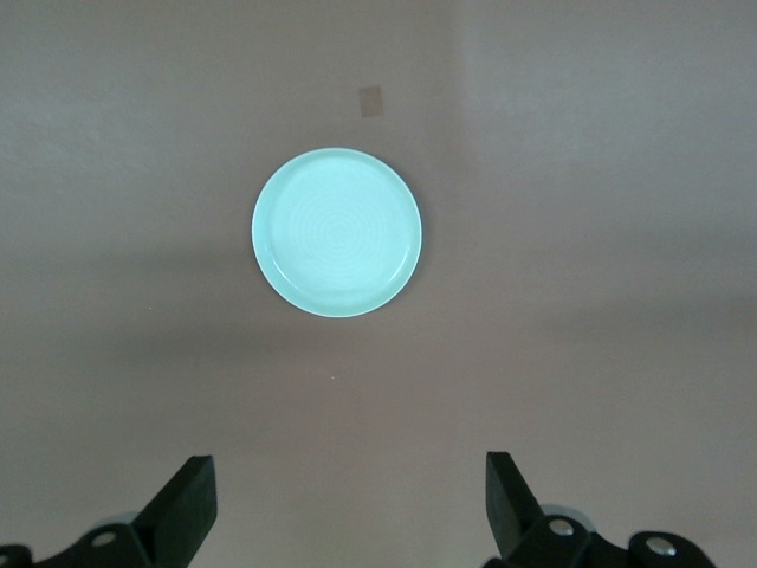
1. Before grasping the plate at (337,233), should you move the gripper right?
nope
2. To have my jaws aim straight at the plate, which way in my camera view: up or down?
up
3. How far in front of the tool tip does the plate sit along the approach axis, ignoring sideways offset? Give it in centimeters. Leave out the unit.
36.1
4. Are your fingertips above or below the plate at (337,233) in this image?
below
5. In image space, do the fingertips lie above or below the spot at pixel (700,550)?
above
